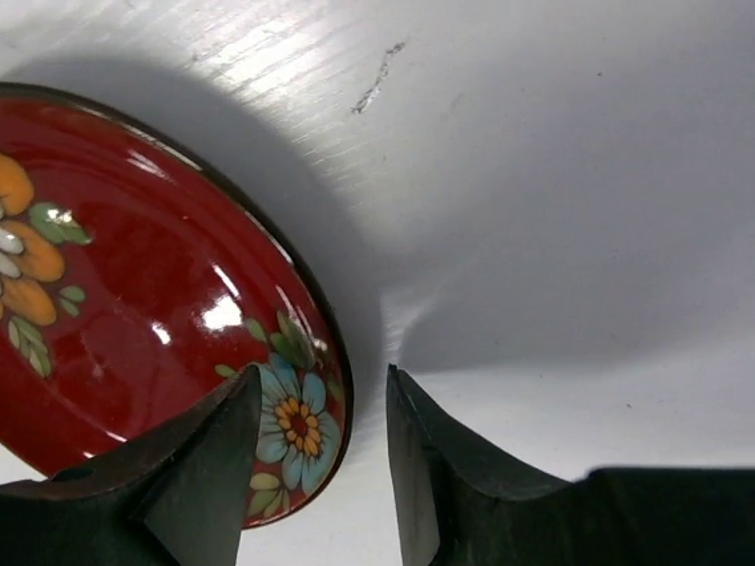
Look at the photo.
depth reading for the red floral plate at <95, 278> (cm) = 15
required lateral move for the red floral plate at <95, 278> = left
